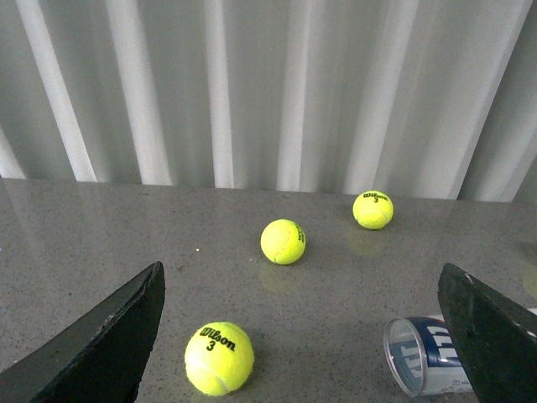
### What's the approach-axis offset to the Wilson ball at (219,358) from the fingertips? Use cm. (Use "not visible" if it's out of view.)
It's 12.0 cm.

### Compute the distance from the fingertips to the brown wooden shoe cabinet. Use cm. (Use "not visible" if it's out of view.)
not visible

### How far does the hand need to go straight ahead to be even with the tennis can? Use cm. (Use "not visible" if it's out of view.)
The tennis can is 11.4 cm ahead.

